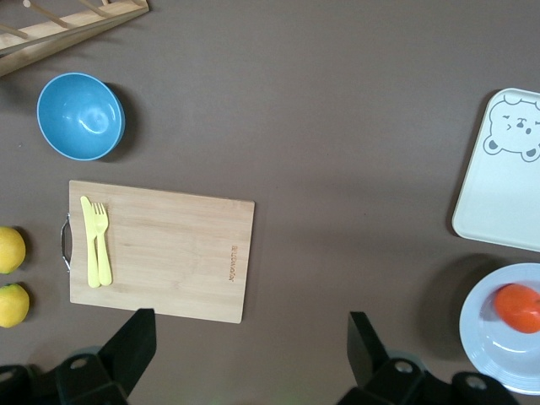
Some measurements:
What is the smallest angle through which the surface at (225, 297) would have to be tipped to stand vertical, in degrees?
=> 89
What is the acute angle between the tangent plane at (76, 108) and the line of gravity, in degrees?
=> 65
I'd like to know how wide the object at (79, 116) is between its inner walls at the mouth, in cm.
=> 13
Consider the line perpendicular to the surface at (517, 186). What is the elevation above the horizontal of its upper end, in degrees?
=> 90
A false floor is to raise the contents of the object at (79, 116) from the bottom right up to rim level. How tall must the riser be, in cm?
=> 4
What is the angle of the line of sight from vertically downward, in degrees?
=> 11
